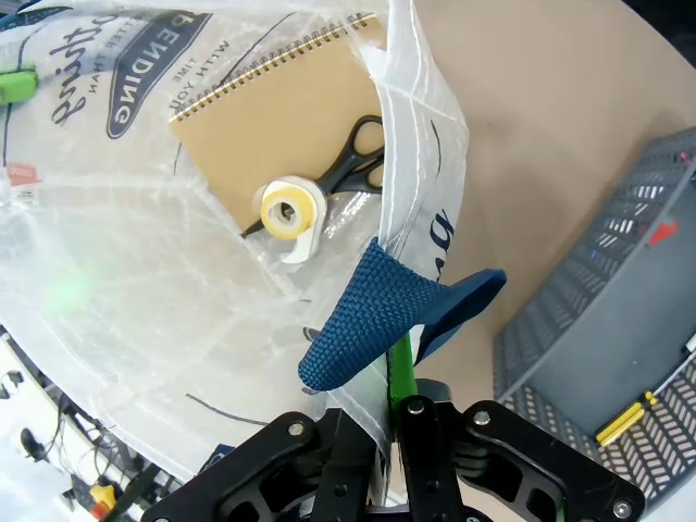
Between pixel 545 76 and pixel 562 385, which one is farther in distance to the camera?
pixel 562 385

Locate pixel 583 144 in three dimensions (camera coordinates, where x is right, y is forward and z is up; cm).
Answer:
(21.5, 30.4, 11.4)

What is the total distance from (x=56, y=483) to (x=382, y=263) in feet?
3.699

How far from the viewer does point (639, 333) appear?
322 millimetres

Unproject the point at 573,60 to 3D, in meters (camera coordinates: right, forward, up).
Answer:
(0.209, 0.288, 0.193)

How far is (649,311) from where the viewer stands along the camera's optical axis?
0.315 metres

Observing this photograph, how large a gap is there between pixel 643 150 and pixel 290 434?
385 mm

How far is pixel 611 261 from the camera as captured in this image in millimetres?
225

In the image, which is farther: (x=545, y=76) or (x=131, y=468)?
(x=131, y=468)

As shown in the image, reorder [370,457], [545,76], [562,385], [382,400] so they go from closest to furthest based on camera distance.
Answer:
[370,457] < [382,400] < [545,76] < [562,385]

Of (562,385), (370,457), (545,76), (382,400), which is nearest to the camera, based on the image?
(370,457)

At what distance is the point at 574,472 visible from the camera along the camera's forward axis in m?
0.073

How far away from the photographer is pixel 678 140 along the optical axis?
0.227m

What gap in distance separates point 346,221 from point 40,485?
1061mm

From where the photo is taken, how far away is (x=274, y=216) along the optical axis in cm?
34.5

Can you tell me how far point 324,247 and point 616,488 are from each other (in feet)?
1.075

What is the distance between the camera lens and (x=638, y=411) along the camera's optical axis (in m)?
0.330

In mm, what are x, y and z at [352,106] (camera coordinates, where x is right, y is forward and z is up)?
(3, 325, 142)

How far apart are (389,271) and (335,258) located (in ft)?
0.885

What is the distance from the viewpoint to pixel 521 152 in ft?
1.052

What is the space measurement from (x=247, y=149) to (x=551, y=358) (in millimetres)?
357

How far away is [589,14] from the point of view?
270mm
